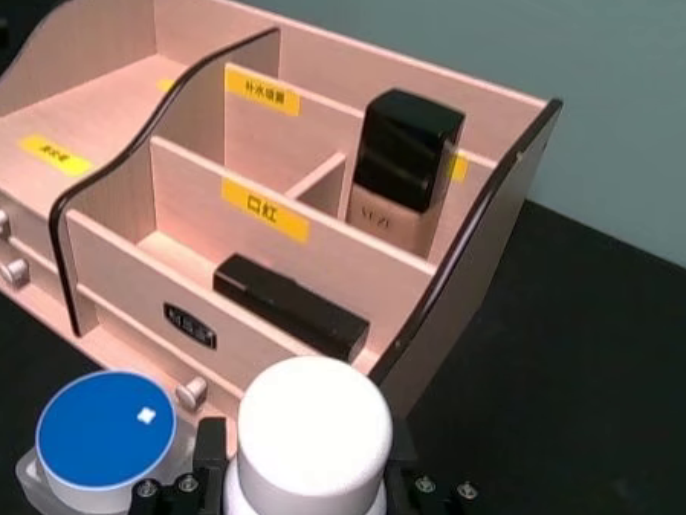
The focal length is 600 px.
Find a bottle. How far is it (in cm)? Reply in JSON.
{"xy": [408, 142], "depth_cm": 25.0}
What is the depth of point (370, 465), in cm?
12.4
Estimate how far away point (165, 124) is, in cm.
30.9
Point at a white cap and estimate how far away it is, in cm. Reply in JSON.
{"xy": [313, 422], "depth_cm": 13.2}
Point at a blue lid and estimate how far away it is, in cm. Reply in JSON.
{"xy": [106, 427], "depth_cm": 23.4}
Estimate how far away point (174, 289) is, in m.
0.252
